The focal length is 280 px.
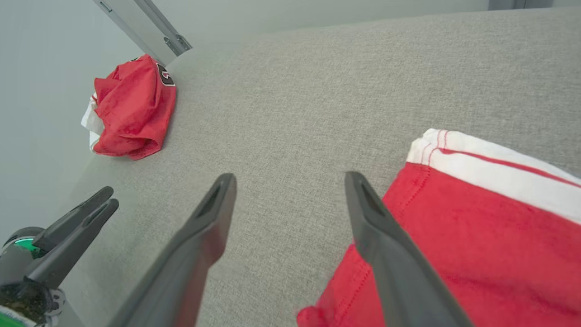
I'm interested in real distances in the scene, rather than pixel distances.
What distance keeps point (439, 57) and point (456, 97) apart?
0.06 m

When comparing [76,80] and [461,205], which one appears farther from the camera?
[76,80]

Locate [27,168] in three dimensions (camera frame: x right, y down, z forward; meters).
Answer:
(-0.660, 0.013, 0.643)

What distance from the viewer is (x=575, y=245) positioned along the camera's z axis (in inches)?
5.84

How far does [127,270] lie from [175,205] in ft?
0.28

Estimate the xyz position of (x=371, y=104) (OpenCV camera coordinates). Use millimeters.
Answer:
(78, -56, 267)

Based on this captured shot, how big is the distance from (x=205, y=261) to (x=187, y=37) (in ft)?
3.39

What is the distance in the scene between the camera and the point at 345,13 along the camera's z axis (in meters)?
0.64

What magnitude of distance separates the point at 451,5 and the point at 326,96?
0.44 metres

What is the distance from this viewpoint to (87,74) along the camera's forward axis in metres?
0.74

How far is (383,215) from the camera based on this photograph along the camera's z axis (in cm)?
8.7

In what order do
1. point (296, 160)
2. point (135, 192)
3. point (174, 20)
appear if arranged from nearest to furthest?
point (296, 160), point (135, 192), point (174, 20)

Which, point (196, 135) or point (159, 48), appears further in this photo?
point (159, 48)

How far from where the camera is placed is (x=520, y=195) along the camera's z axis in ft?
0.56

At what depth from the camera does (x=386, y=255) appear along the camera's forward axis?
76 mm

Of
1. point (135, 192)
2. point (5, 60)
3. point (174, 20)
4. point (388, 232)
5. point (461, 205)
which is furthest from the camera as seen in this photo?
point (174, 20)

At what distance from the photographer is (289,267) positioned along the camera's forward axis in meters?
0.22

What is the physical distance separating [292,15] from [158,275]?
752 mm

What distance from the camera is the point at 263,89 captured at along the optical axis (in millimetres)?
354

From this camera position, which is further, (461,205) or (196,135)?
(196,135)

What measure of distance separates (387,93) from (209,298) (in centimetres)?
25.1

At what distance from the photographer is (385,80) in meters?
0.28

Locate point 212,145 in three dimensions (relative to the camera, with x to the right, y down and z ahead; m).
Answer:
(-0.098, -0.023, 0.339)
